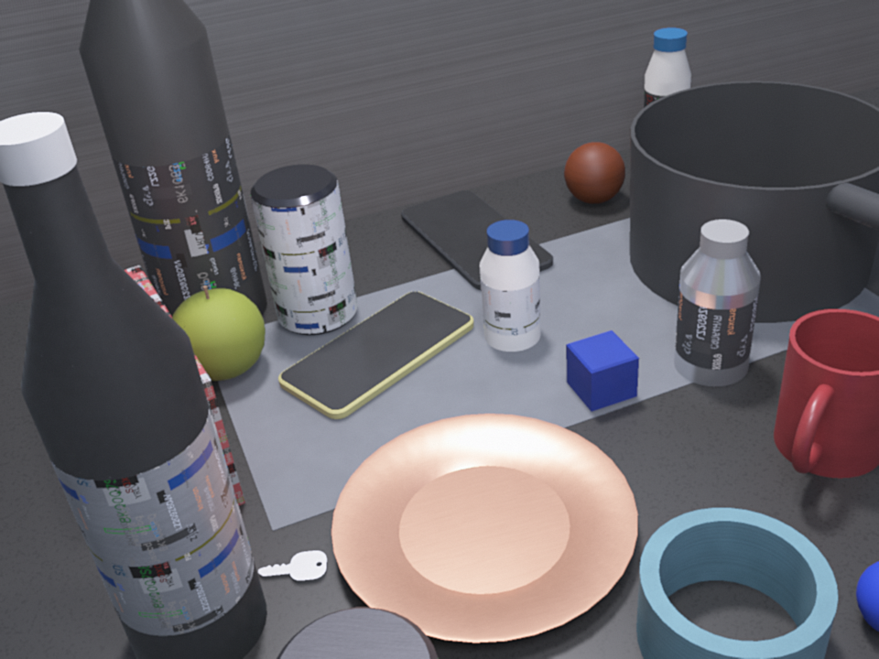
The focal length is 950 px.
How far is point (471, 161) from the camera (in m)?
1.24
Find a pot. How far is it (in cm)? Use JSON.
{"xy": [760, 153], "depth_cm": 84.7}
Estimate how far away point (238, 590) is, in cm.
49.9
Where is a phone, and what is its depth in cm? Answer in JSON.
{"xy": [374, 354], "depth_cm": 72.1}
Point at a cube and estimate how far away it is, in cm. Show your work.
Position in the image: (602, 370)
Endpoints: (591, 337), (613, 404)
Size in the image = √((613 - 591)² + (404 - 337)²) = 71 px
Physical size ≈ 4.9 cm
Depth = focal length × physical size / size in the image = 950 × 4.9 / 71 = 65.6 cm
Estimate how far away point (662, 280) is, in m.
0.76
